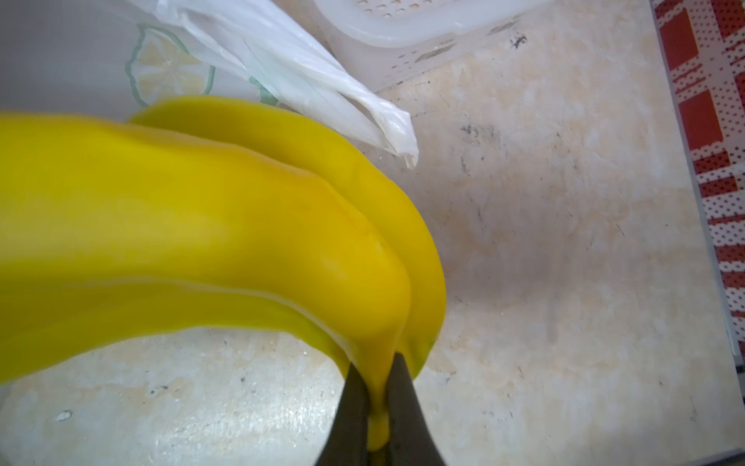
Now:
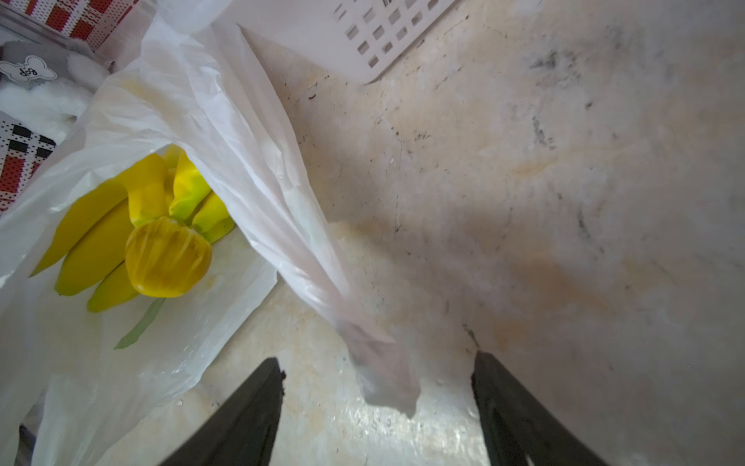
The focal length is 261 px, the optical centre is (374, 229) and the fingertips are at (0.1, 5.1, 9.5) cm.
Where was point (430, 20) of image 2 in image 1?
[414, 74]
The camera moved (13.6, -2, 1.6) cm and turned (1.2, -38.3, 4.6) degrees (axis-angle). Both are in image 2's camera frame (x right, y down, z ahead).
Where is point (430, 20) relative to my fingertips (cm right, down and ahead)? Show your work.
Match in image 1: (414, 74)
Lens distortion: small
Corrected for the turn = (414, 74) rotated by (-1.2, 38.3, -4.6) degrees = (629, 7)
Parallax in x = 629 − 430 = 199 px
Pixels from centre = 629 − 374 = 255 px
Depth = (focal length × move right − pixels from centre × move ahead) ÷ parallax = (261 × 13.6 − 255 × 1.6) ÷ 199 = (3549.6 − 408) ÷ 199 = 3141.6 ÷ 199 = 15.8 cm
Right of the camera ≈ 3.4 cm
Down from the camera ≈ -11.8 cm
From the fingertips = (right, down, depth) − fingertips = (3.4, -11.8, 15.8) − (0.1, 5.1, 9.5) = (3.3, -16.9, 6.3) cm
Between the fingers? no
